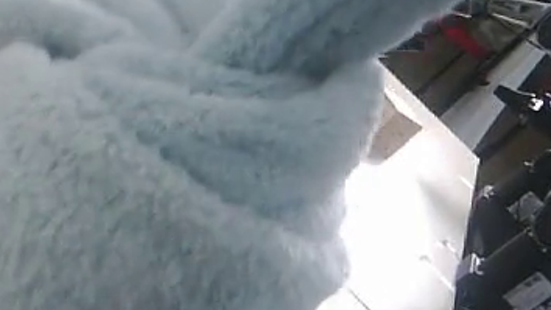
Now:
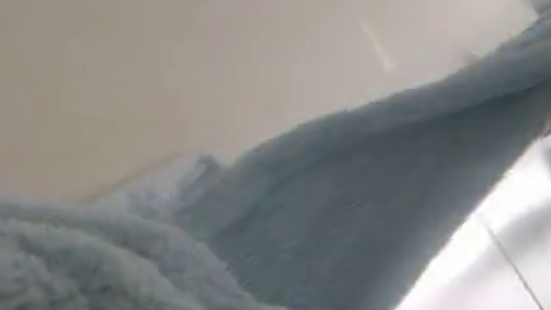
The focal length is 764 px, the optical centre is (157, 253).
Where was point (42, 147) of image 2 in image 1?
out of view
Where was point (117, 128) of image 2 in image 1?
out of view
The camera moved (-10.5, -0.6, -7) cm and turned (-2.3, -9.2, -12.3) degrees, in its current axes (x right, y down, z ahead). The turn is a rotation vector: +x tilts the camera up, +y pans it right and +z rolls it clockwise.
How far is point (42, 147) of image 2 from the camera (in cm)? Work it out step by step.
Same point in image 1: out of view, so can't triangulate
Estimated depth ≈ 45.5 cm
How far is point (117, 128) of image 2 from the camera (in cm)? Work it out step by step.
Same point in image 1: out of view, so can't triangulate
Estimated depth ≈ 51.3 cm
